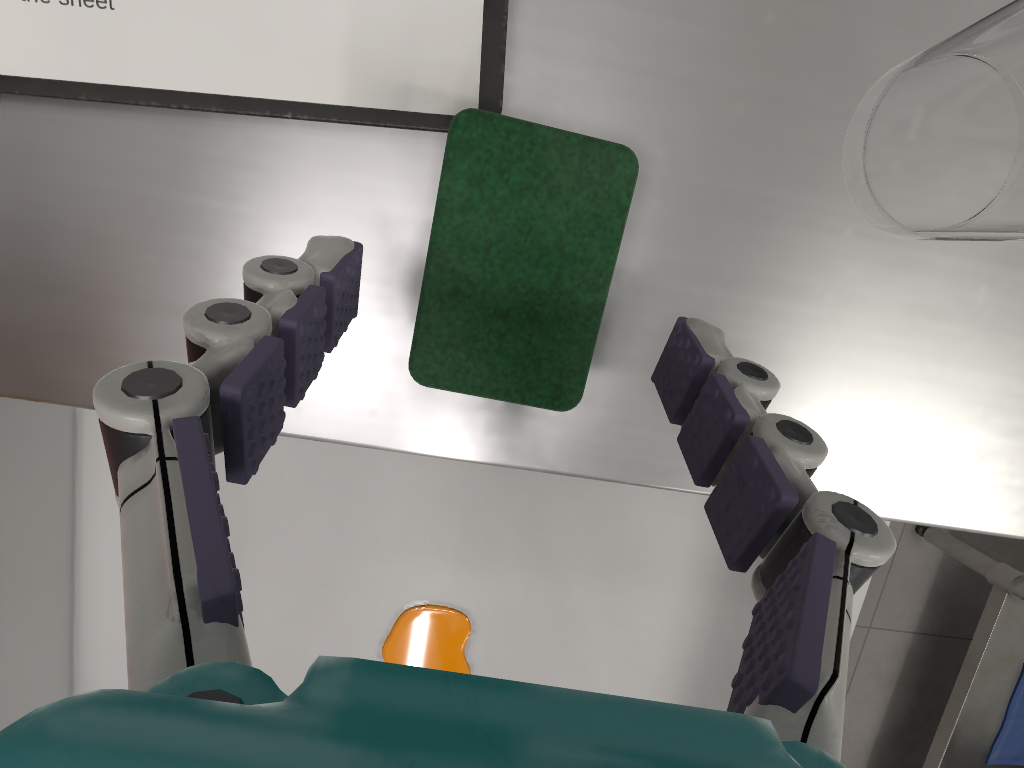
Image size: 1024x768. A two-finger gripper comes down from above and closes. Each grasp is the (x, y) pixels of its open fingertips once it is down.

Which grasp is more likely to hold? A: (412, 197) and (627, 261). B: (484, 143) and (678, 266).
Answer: A

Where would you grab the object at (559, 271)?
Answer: [[403, 245], [622, 292]]

